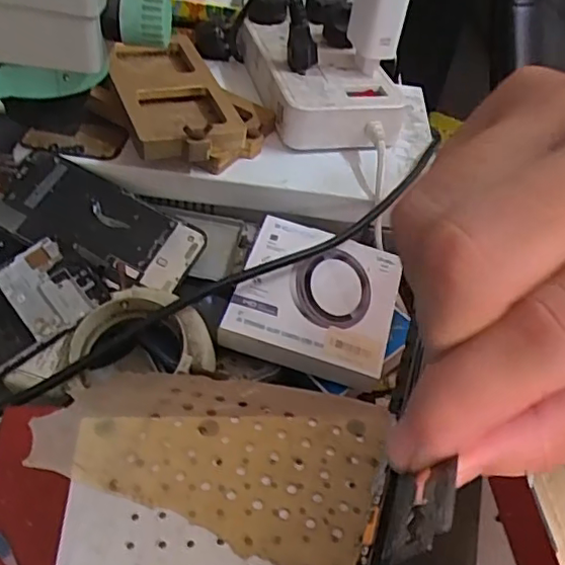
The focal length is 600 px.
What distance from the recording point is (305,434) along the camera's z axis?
0.792 ft

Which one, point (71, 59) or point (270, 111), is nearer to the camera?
point (71, 59)

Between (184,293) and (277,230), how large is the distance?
0.080m

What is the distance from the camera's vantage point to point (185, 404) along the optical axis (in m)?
0.249

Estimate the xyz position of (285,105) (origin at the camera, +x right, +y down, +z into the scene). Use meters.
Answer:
(0.002, -0.140, 0.474)

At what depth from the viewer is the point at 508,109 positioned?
0.143 meters

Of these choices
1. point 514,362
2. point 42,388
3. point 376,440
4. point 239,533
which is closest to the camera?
point 514,362

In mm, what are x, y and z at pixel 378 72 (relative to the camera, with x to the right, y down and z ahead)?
(82, -179, 510)

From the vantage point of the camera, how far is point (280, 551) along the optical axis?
0.685 ft

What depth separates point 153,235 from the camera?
1.403 ft

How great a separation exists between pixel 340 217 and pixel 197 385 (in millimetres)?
243

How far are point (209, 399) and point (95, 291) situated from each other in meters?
0.154

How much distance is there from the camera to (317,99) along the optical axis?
47.0 centimetres

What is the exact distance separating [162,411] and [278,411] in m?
0.048

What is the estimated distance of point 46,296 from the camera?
1.227 feet

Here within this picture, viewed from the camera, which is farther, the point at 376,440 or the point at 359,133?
the point at 359,133

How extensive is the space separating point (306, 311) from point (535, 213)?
0.907 ft

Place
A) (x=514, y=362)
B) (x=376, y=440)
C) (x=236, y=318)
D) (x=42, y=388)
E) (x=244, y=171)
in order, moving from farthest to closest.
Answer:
(x=244, y=171)
(x=236, y=318)
(x=42, y=388)
(x=376, y=440)
(x=514, y=362)

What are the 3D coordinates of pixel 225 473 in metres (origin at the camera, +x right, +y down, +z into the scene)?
(-0.022, 0.072, 0.227)

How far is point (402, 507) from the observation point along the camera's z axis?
14.7cm

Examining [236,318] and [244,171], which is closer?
[236,318]

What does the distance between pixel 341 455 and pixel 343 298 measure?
176mm

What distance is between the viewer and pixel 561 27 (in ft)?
3.481
